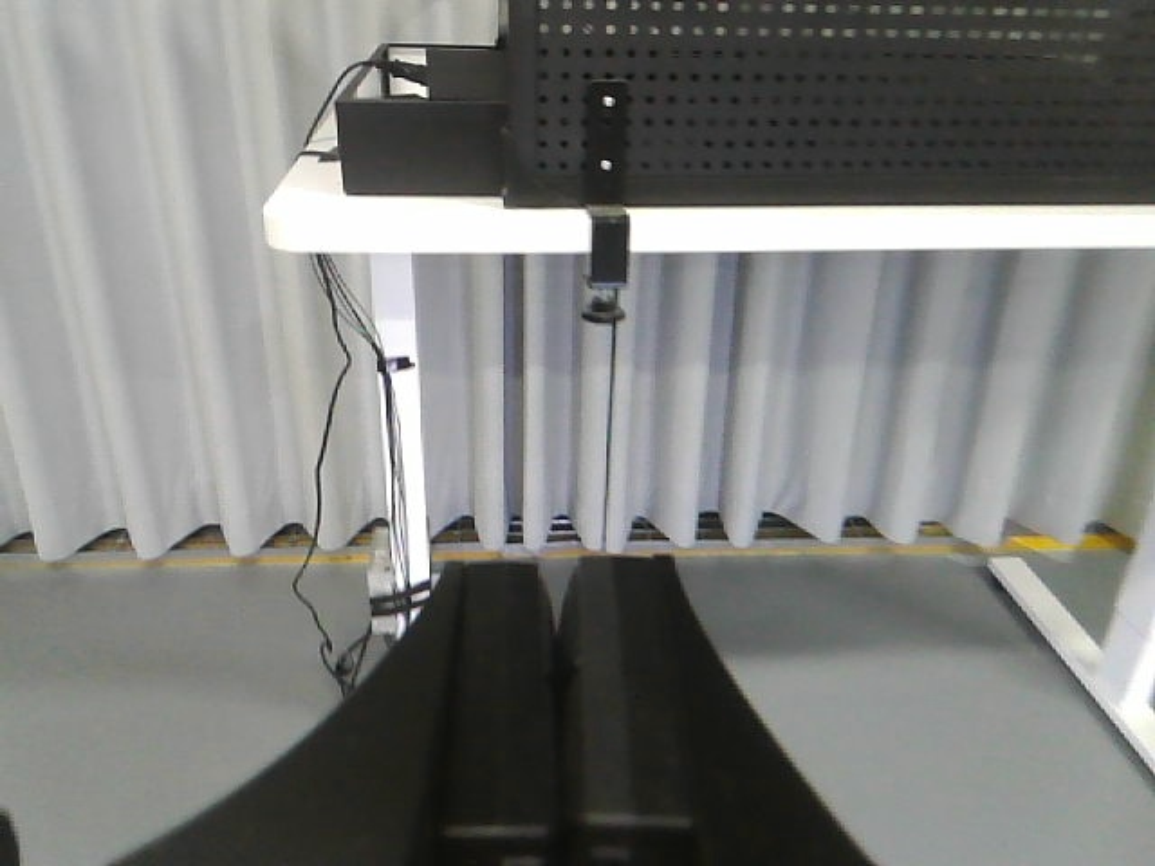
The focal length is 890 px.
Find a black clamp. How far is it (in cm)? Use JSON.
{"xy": [607, 98], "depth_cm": 65.6}
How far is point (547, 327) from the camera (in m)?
1.47
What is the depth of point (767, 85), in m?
0.67
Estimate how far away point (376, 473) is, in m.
1.66
